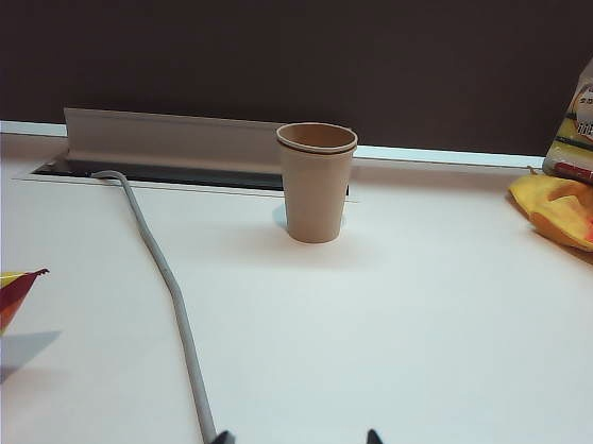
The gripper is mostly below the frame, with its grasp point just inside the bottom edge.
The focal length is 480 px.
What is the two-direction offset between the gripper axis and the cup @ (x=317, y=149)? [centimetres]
2.3 centimetres to the left, then 5.7 centimetres down.
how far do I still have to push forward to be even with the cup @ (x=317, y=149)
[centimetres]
33.3 centimetres.
